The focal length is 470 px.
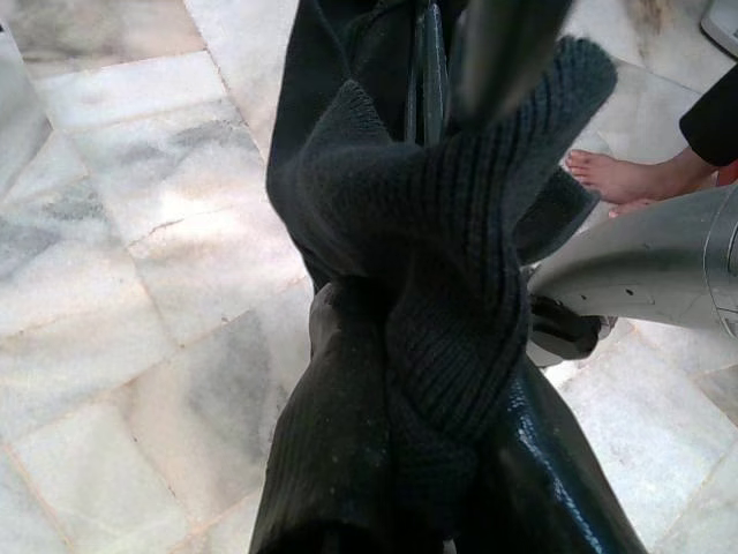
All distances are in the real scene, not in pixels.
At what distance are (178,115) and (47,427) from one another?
1.818ft

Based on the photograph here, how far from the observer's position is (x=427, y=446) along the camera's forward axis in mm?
56

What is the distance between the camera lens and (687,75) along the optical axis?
3.196ft

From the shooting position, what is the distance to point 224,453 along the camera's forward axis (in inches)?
27.51

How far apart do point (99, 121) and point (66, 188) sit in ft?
0.453

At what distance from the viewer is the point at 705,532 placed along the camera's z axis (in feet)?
2.428

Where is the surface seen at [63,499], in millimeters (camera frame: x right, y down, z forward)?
(-439, 316, 658)

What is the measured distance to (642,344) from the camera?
818 mm

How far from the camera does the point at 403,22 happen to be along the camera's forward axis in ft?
0.427

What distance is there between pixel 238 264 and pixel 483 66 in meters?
0.753

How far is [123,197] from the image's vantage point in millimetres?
790

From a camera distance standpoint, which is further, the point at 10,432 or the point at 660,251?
the point at 10,432

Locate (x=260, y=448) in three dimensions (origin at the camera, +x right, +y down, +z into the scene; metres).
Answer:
(-0.171, 0.261, 0.707)

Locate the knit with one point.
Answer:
(438,289)

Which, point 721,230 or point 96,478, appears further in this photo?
point 96,478

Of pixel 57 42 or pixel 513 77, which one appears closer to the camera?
pixel 513 77

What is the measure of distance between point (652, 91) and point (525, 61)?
110.6 cm

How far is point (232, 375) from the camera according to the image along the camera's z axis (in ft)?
2.394
